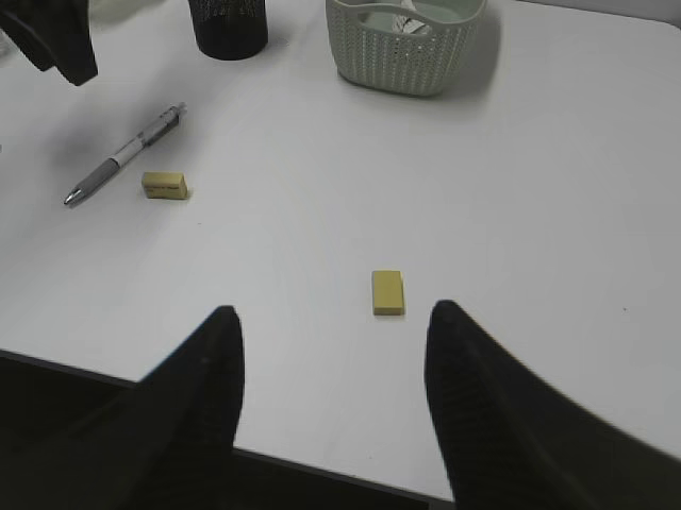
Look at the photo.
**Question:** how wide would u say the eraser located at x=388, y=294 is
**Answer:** Best guess: 2.2 cm.

